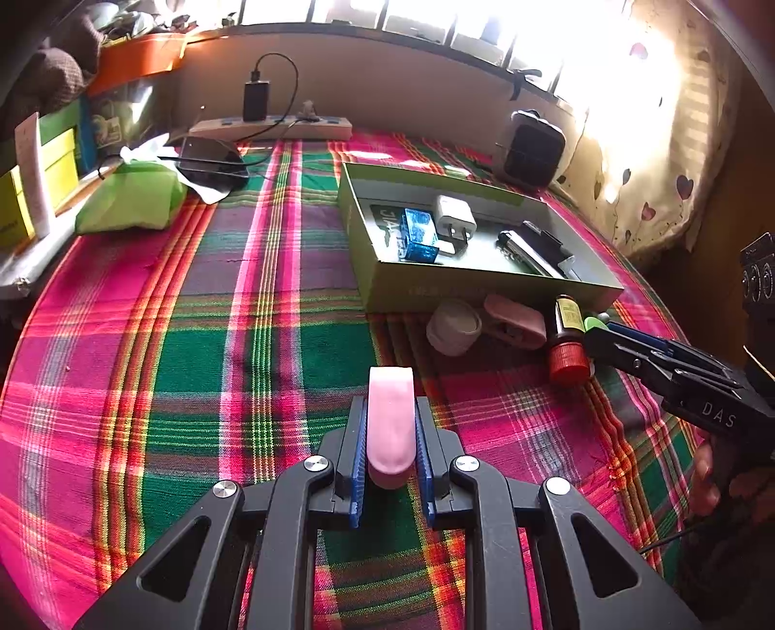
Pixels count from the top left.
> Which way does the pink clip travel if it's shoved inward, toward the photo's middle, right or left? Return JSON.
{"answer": "left"}
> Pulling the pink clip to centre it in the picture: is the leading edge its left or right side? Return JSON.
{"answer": "left"}
